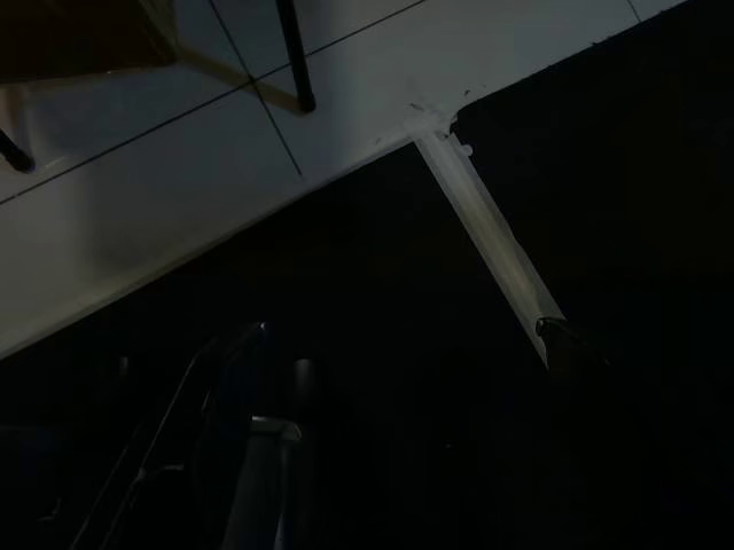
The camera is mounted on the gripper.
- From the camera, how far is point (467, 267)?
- 70.0 cm.
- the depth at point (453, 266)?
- 69.9 cm.
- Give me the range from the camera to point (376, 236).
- 70.1 cm.
